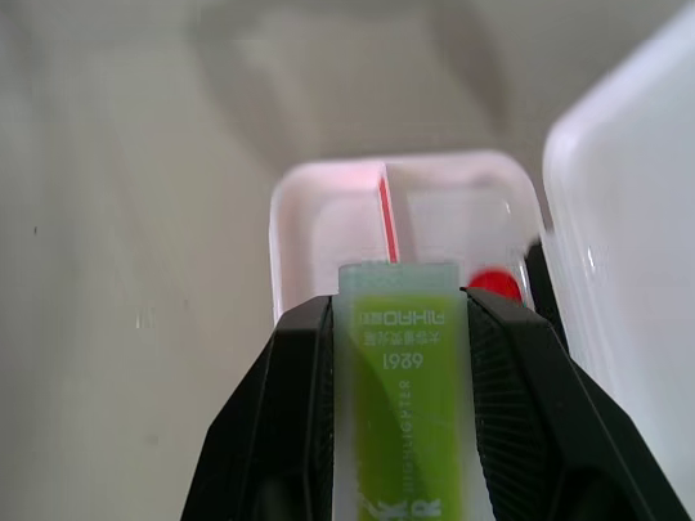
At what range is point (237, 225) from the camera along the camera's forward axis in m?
0.171

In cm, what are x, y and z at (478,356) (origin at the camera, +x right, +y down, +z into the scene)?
(2.2, 1.6, 8.5)

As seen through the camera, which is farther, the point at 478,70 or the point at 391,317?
the point at 478,70

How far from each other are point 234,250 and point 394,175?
0.060 meters

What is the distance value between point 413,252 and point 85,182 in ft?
0.371

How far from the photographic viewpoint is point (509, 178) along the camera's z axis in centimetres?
17.7

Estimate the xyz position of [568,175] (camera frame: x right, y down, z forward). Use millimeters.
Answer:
(73, -28, 166)

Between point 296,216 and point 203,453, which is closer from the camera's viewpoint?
point 203,453

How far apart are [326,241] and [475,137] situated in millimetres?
67

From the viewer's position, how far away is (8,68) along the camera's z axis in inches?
7.00

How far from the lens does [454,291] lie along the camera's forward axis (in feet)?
0.301

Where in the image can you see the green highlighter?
(400, 447)

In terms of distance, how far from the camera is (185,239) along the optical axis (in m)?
0.169

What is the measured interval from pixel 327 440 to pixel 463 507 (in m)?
0.027

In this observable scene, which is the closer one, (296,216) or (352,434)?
(352,434)

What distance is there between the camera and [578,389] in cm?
6.5

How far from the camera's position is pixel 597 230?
157 millimetres

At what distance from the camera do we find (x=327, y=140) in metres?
0.181
